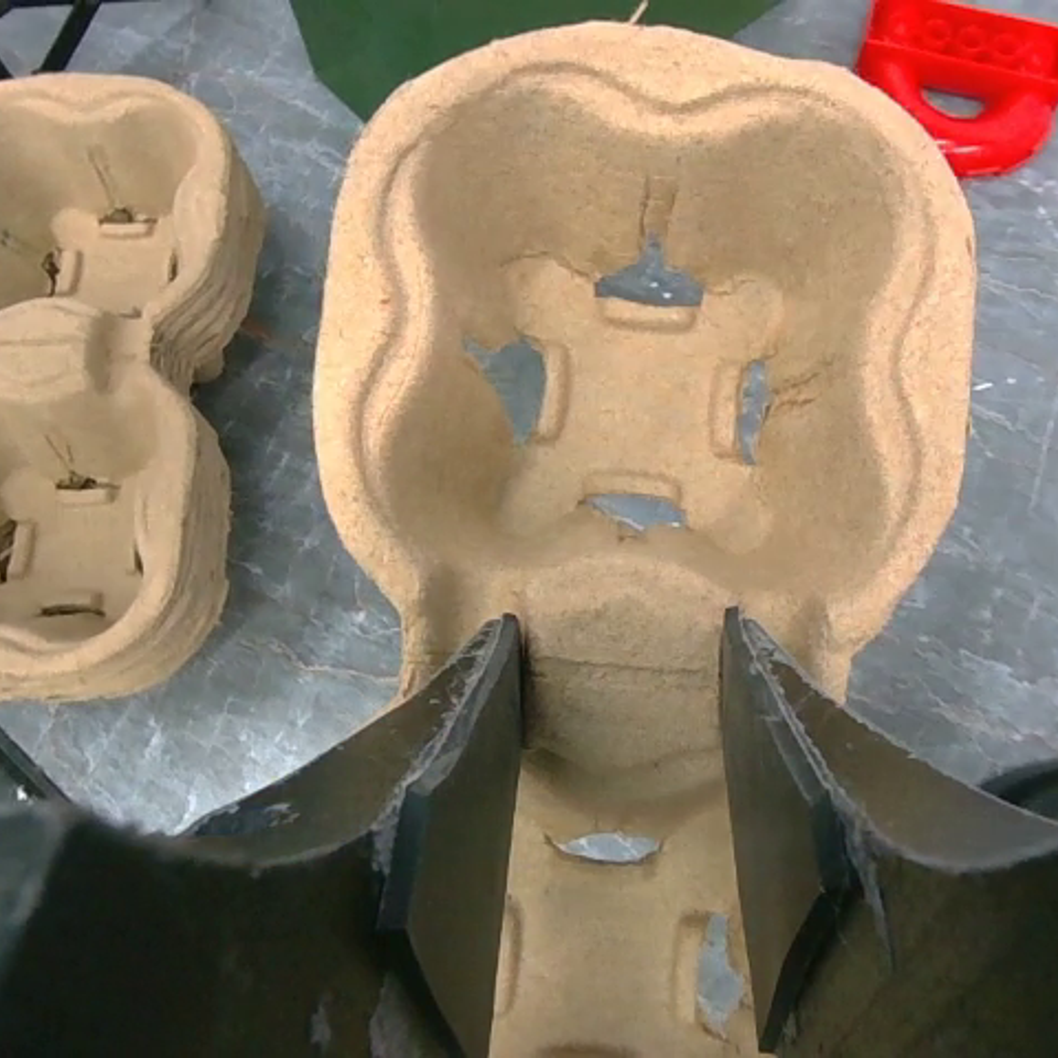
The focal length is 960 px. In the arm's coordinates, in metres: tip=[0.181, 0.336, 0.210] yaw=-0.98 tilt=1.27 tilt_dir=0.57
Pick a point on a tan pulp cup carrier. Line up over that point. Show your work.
Tan pulp cup carrier: at (16, 571)
Where the gripper would land: (622, 639)
Error right in the image ≈ -0.194 m
Error up in the image ≈ 0.065 m
Image right, in the arm's axes = (cos(yaw), sin(yaw)) = (cos(-0.98), sin(-0.98)) = (0.557, -0.830)
Image up, in the arm's axes = (-sin(yaw), cos(yaw)) = (0.830, 0.557)
Move = error right × image right + error up × image up = -0.194 × (0.557, -0.830) + 0.065 × (0.830, 0.557) = (-0.054, 0.197) m
Target = tip + move = (0.181, 0.336) + (-0.054, 0.197) = (0.127, 0.533) m
Distance to move = √((-0.054)² + 0.197²) = 0.204 m
Already lined up (within 0.02 m)? 0.204 ≥ 0.02, so no
